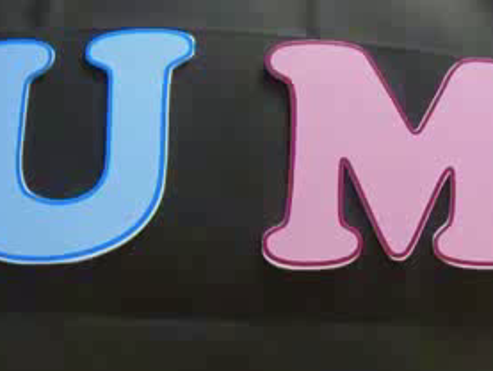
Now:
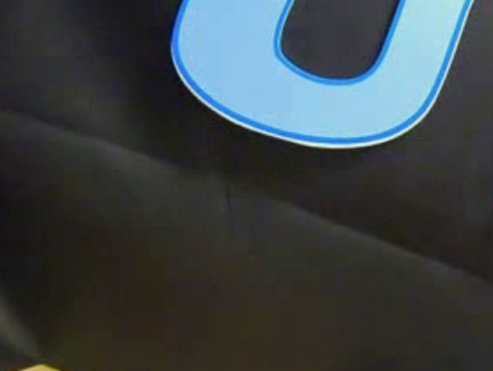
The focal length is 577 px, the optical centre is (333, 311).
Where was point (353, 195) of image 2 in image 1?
[137, 287]
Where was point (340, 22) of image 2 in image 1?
[68, 141]
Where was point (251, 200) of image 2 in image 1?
[53, 319]
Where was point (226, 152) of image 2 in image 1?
[20, 287]
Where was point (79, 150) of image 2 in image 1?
out of view
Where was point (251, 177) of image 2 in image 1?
[45, 299]
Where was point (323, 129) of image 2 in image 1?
[81, 243]
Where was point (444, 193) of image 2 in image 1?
[207, 258]
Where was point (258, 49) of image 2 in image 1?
[9, 191]
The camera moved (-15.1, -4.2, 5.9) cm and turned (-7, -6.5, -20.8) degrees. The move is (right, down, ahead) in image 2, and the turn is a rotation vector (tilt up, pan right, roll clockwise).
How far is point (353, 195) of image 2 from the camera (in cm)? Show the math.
Match in image 1: (137, 287)
Lens distortion: too large to triangulate
Estimated depth ≈ 63.2 cm
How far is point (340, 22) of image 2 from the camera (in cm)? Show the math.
Match in image 1: (68, 141)
Lens distortion: too large to triangulate
Estimated depth ≈ 57.9 cm
